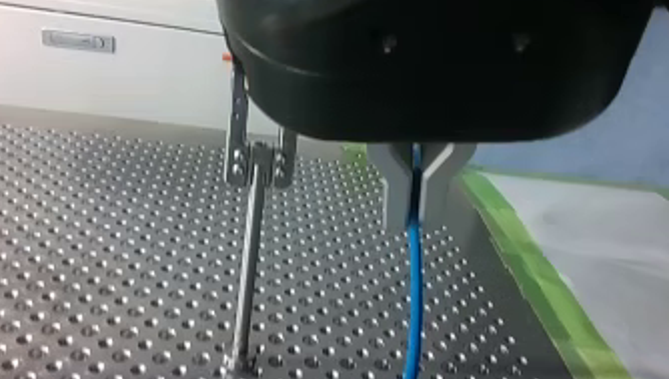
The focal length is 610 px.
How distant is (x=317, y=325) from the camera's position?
37.7 centimetres

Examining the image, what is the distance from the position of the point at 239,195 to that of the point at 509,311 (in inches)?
9.88

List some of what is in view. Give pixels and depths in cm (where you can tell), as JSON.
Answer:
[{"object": "thin blue cable", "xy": [411, 319]}, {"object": "clip", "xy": [253, 237], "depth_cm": 30.5}]

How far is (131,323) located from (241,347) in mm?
70

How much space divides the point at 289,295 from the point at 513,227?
10.20 inches

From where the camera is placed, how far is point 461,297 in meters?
0.43

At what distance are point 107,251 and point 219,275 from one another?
0.264 ft

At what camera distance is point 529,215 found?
0.60 m

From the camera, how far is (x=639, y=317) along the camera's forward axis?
448mm

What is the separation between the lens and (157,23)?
1.09m

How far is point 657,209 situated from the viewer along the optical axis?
697 millimetres

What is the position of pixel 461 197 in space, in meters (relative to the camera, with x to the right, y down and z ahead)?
(0.130, 0.008, 0.616)

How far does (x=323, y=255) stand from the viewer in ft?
1.51

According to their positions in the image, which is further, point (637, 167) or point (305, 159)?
point (637, 167)

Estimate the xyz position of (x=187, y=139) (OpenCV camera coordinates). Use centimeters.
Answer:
(-15.5, -5.3, 65.1)

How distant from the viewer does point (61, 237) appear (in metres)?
0.43

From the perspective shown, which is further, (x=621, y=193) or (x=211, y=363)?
(x=621, y=193)

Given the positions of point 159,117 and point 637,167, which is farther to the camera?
point 159,117
